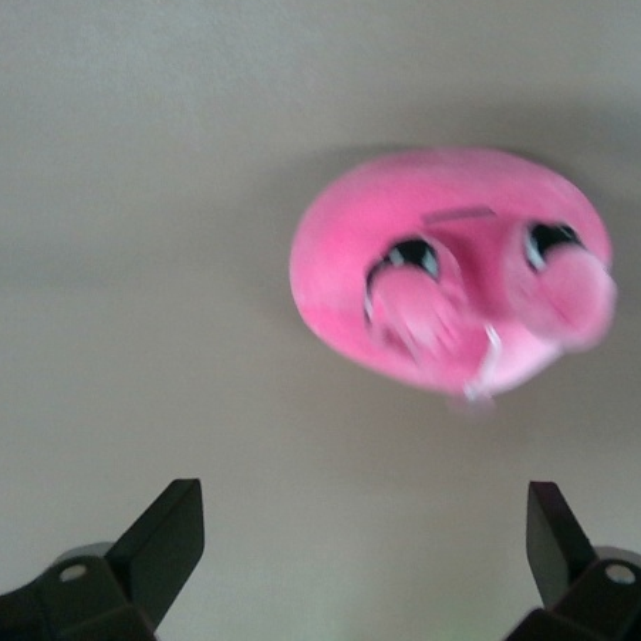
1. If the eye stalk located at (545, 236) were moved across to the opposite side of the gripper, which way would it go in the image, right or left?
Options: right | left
left
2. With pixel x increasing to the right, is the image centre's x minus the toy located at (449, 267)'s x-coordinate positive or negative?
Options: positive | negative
negative
